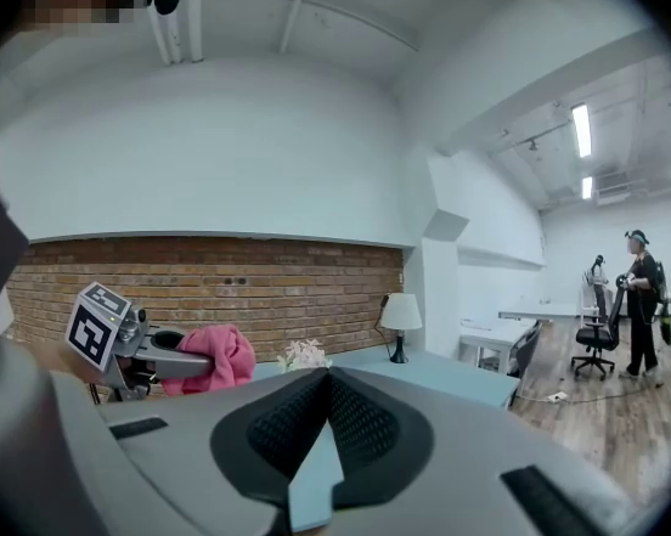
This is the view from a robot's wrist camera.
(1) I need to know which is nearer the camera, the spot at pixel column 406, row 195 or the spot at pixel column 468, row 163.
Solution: The spot at pixel column 406, row 195.
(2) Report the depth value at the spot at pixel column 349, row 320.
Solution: 1069 mm.
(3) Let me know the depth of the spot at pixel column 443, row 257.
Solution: 1174 mm.
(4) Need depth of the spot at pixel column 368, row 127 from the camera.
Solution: 1099 mm.
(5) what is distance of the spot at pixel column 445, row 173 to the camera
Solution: 1065 mm.
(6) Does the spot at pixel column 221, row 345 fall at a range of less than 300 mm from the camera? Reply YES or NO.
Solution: YES.
